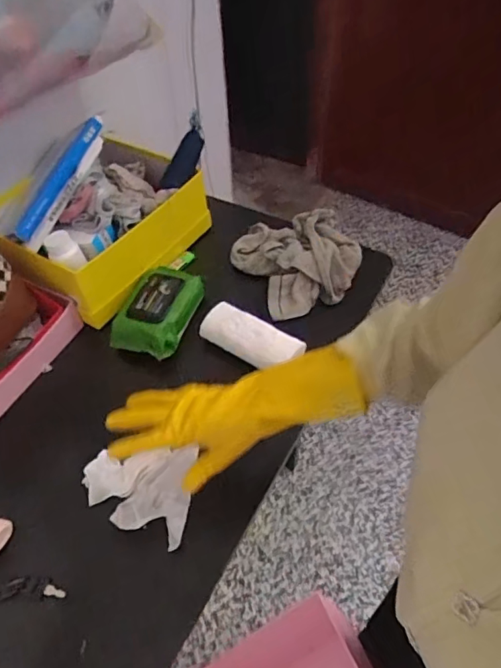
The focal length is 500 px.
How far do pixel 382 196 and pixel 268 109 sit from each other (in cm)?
63.5

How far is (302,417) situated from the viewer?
505 mm

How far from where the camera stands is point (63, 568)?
1.844 ft

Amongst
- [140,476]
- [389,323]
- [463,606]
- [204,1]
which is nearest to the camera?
[463,606]

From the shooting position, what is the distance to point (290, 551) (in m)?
1.262

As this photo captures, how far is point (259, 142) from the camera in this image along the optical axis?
2.250m

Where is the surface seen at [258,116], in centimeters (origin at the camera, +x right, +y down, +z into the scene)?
(3.6, -95.1, 218.4)

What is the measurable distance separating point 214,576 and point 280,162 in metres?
2.080

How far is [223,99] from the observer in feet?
4.914

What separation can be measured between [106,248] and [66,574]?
430 millimetres

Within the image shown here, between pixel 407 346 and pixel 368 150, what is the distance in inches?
86.83

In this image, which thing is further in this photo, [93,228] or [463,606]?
[93,228]

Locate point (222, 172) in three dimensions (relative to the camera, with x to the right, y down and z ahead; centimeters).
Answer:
(-9.6, -54.9, 170.0)

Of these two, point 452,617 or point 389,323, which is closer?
point 452,617

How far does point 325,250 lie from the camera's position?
0.828 meters

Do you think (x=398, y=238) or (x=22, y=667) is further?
(x=398, y=238)

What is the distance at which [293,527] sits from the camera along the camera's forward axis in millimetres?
1303

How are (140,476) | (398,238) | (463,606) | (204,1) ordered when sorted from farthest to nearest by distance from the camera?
(398,238) > (204,1) > (140,476) > (463,606)

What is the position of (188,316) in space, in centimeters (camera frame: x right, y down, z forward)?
(-9.3, -2.6, 75.4)

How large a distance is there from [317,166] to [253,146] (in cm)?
30.4

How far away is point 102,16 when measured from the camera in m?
0.661

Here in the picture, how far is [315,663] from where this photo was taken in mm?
609

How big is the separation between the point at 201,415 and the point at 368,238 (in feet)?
5.486
